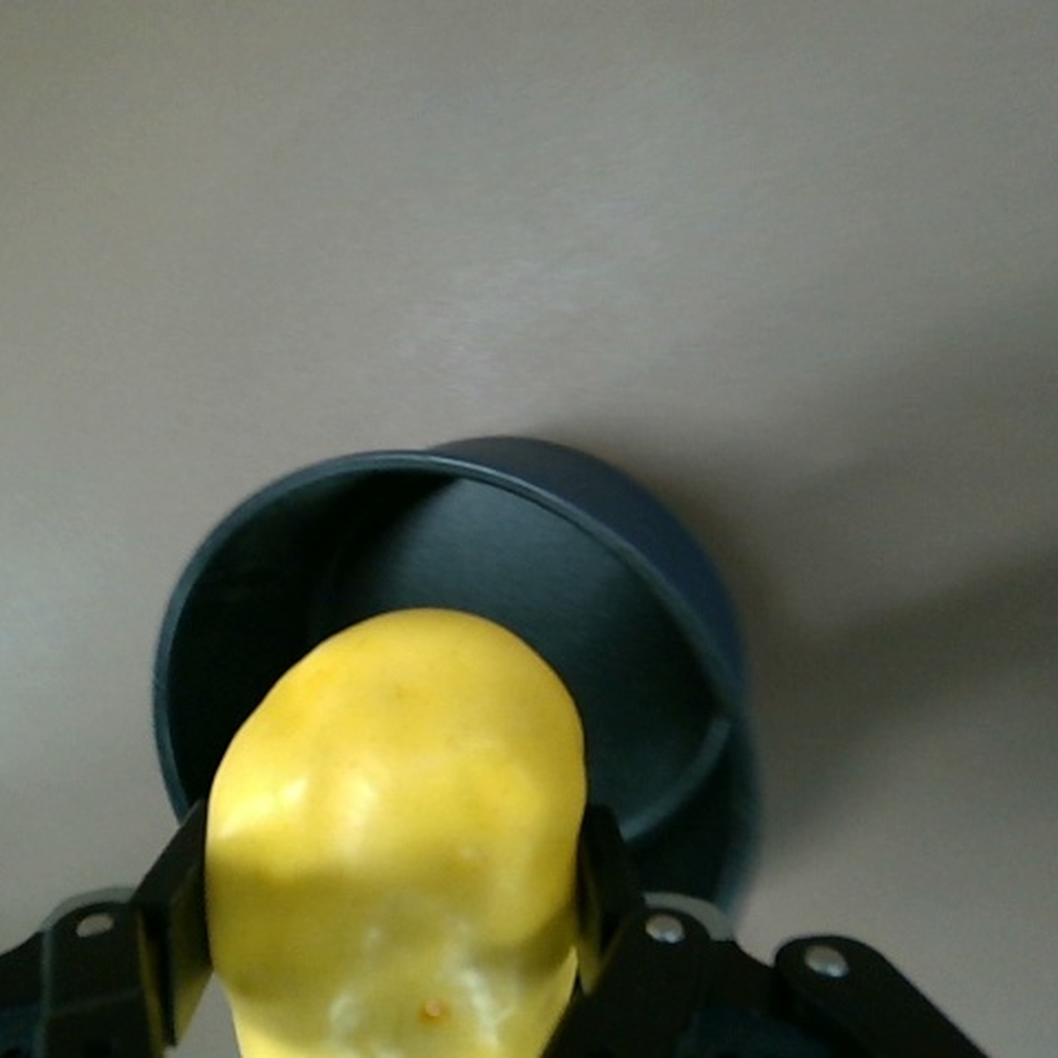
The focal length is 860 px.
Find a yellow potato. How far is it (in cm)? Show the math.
Location: (400, 847)
Edges: (206, 834), (578, 834)
Apparent span = 578 - 206 = 372 px
True span ≈ 5.9 cm
Distance from the camera = focal length × true span / apparent span = 860 × 5.9 / 372 = 13.6 cm
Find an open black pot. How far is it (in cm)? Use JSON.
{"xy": [419, 583], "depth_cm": 30.5}
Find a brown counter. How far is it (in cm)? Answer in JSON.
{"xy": [461, 199], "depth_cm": 28.4}
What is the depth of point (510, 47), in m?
0.268
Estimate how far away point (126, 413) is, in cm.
35.3
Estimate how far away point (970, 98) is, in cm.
22.7
